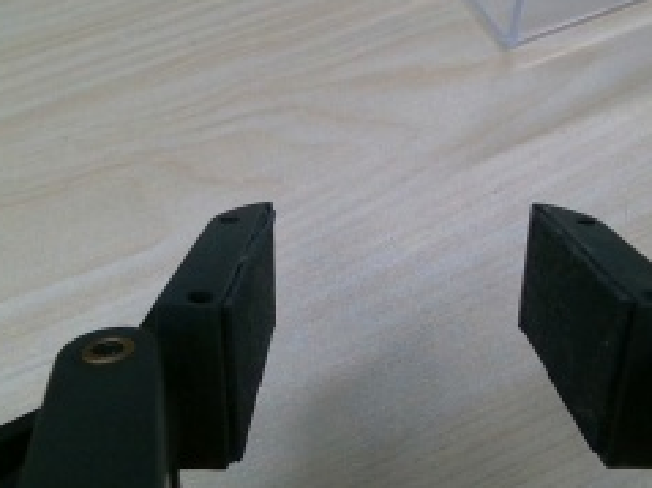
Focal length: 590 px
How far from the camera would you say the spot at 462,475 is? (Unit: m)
0.119m
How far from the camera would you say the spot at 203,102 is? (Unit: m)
0.177m
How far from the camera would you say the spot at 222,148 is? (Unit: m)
0.168m
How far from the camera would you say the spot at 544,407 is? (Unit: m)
0.123m
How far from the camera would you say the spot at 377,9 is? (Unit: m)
0.188m
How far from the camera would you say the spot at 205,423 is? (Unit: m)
0.079m
